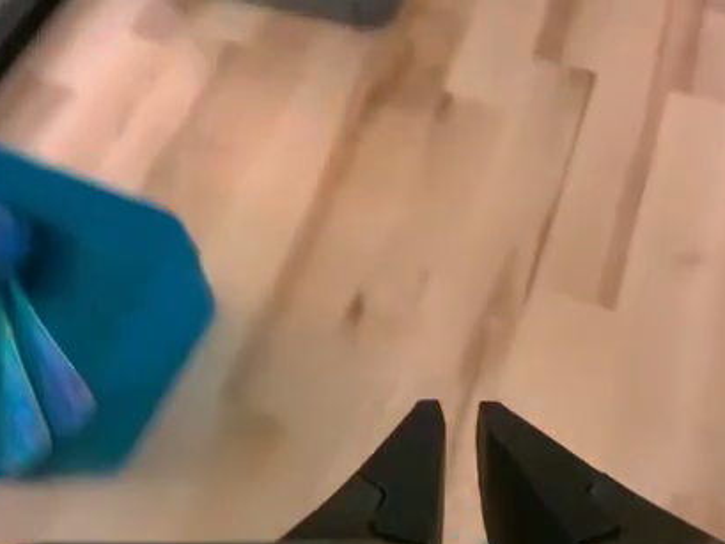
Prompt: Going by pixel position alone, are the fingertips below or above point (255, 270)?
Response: In the photo, the fingertips are below point (255, 270).

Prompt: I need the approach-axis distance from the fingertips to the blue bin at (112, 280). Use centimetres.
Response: Moving straight along its axis, the tool tip reaches the level of the blue bin at (112, 280) after 20 centimetres.

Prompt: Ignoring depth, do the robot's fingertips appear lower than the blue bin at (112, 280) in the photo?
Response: Yes.

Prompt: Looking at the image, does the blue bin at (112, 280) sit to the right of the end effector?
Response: No

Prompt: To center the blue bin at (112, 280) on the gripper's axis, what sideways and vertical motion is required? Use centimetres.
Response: In gripper coordinates, pointing the fingers straight at the blue bin at (112, 280) calls for a shift of 17 centimetres left and 3 centimetres down.

